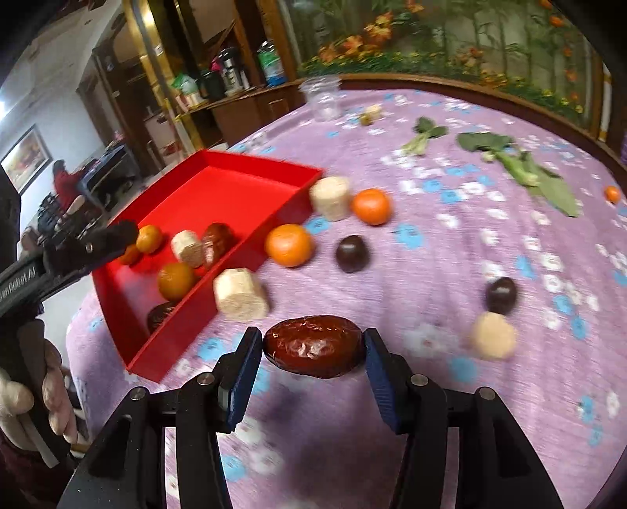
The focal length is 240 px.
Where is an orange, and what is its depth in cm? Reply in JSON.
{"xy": [288, 242], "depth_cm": 17.4}
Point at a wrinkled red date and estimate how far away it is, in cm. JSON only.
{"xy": [323, 345], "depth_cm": 10.3}
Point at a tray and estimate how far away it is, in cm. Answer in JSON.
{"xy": [249, 193], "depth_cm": 26.5}
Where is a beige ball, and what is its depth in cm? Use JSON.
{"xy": [493, 334], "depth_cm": 10.5}
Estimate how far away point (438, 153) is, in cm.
25.9
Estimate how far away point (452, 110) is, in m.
0.377
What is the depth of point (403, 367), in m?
0.084
